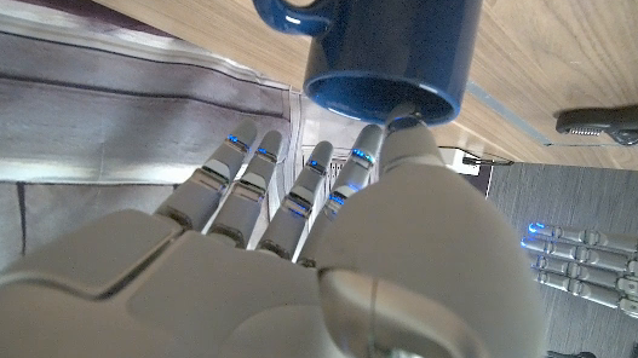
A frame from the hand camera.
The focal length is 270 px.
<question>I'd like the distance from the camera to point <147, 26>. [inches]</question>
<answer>15.0 inches</answer>
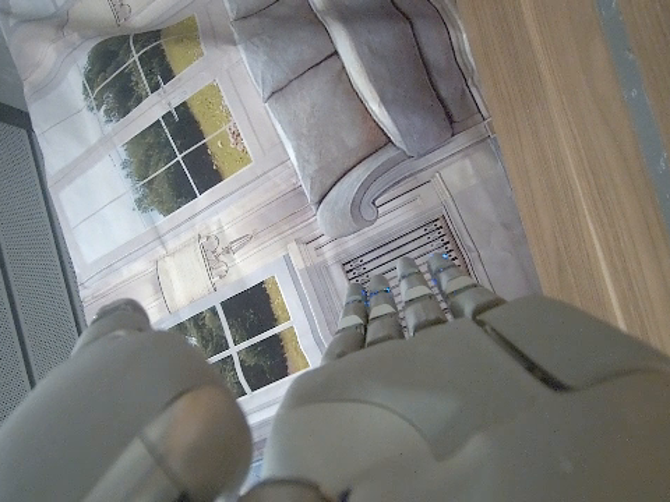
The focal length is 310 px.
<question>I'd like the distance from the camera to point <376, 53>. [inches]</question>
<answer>20.4 inches</answer>
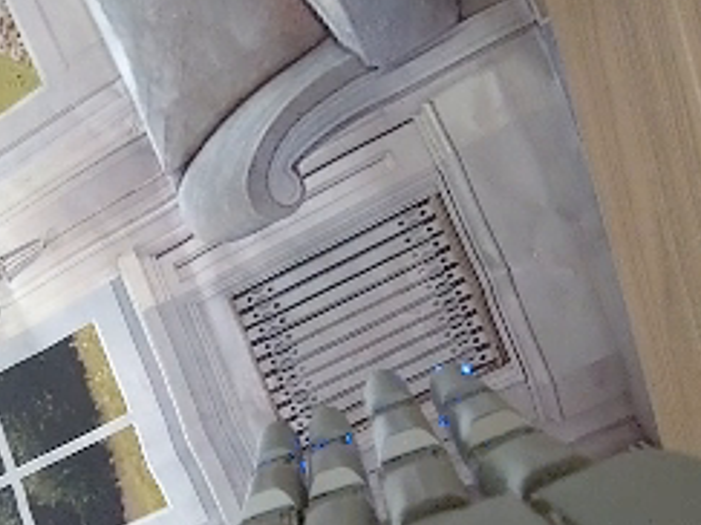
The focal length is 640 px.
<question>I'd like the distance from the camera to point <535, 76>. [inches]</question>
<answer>21.8 inches</answer>
